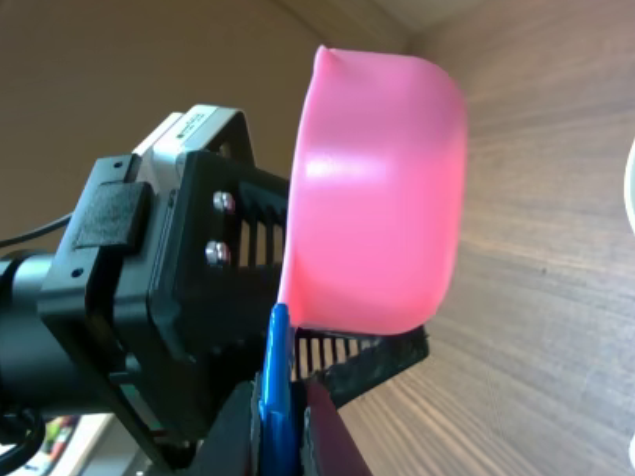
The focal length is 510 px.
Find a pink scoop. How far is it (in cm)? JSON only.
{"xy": [381, 144], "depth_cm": 10.7}
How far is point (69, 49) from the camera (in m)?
0.804
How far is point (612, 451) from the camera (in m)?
0.269
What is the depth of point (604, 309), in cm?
31.9
